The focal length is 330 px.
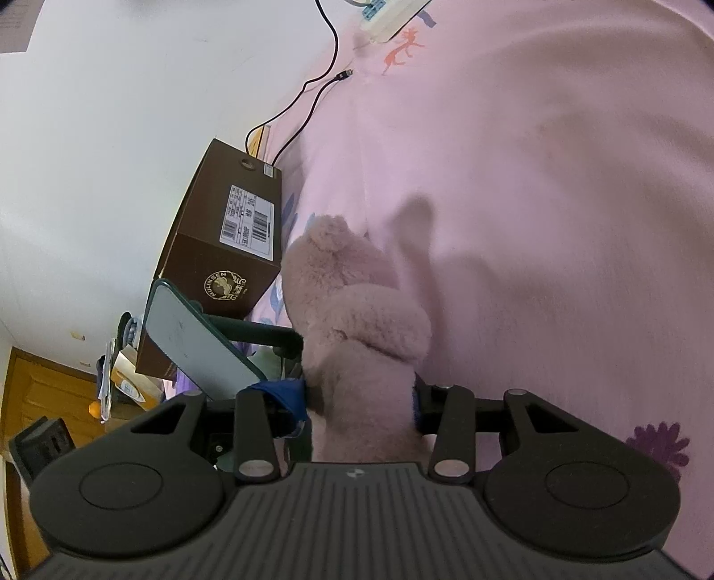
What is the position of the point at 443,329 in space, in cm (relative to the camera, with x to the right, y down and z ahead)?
(4.1, 1.9, 15.2)

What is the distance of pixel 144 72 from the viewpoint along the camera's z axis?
17.78 inches

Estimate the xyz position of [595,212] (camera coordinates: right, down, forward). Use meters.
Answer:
(0.094, -0.031, 0.104)

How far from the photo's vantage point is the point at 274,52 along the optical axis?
1.585 feet

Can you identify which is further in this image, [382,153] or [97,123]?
[97,123]

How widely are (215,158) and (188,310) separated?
286 millimetres

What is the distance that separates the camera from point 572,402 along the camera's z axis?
0.10m

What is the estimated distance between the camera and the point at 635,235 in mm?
88

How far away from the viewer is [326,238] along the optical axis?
5.27 inches

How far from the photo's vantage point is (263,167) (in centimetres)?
42.1

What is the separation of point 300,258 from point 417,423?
0.08 metres

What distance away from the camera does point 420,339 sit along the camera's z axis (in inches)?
4.44

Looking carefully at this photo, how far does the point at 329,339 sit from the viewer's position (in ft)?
0.38

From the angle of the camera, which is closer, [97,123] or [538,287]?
[538,287]

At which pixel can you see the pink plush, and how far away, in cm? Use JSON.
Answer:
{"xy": [353, 312], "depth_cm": 11.4}

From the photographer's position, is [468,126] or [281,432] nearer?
[281,432]

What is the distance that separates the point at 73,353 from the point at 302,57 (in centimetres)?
224.4

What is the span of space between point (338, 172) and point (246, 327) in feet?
0.55
